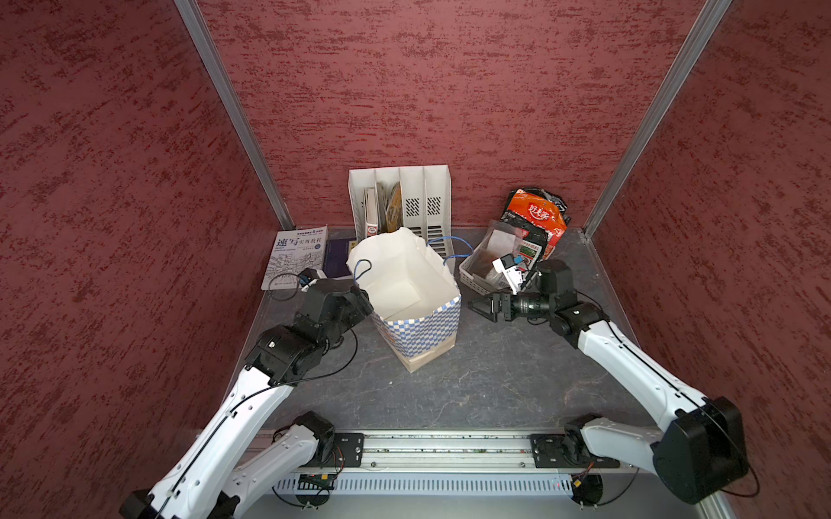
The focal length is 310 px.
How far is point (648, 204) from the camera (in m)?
0.96
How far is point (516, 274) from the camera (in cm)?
71.3
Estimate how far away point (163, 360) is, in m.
0.67
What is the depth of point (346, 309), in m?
0.62
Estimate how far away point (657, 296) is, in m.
0.91
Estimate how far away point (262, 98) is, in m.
0.89
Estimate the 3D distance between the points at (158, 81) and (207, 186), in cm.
23.5
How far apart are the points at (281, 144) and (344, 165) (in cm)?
20.0
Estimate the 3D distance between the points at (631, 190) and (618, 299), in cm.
37.4
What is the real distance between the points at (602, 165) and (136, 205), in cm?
125.6
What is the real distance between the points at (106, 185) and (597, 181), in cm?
129.8
